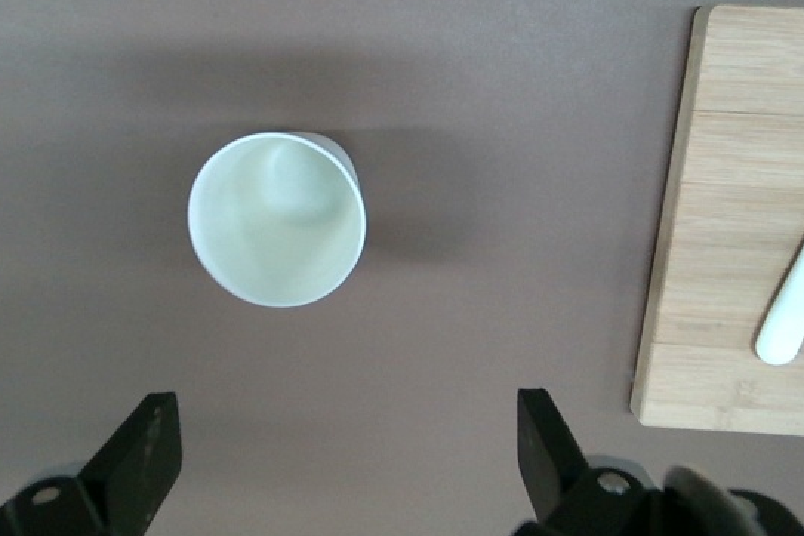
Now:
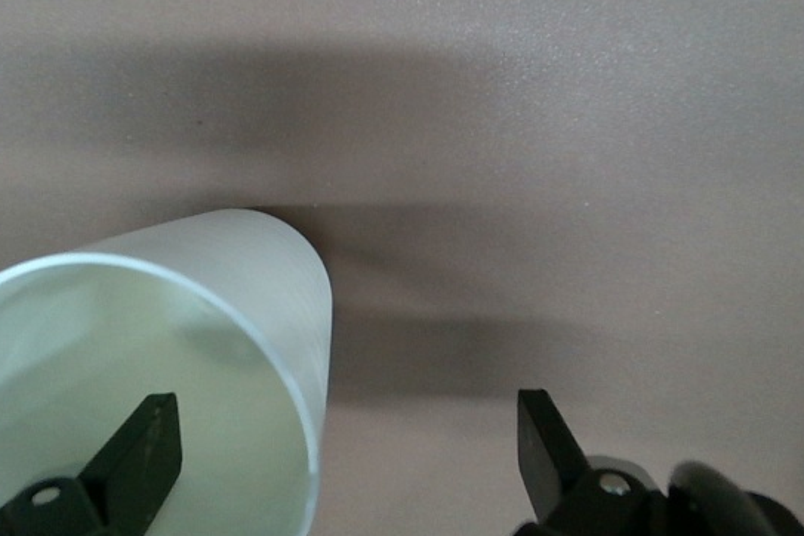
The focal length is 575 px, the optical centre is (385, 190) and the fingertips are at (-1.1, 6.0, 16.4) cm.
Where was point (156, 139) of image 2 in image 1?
[255, 94]
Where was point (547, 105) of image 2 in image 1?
[474, 73]
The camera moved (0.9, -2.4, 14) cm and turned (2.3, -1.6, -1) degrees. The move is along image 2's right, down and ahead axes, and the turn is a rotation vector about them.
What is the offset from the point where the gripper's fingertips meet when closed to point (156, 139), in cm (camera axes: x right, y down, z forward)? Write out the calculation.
Match in image 1: (255, 94)
Lens distortion: small
Corrected for the turn = (255, 94) rotated by (-2.3, 1.6, 1) degrees = (274, 116)
Shift in x = 274 - 156 = 118 px
Pixels from centre = 274 - 385 = -111 px
Depth = (focal length * move right - pixels from centre * move ahead) / shift = (575 * 0.9 - (-111) * 14) / 118 = (517.5 - (-1554)) / 118 = 2071.5 / 118 = 17.6 cm
Right of the camera = (x - centre x) * depth / focal length = (156 - 385) * 17.6 / 575 = -7.0 cm
Down from the camera = (y - centre y) * depth / focal length = (139 - 190) * 17.6 / 575 = -1.6 cm
Offset = (right, down, depth) - fingertips = (-7.0, -1.6, 17.6) - (-1.1, 6.0, 16.4) = (-5.9, -7.6, 1.2) cm
Between the fingers? no
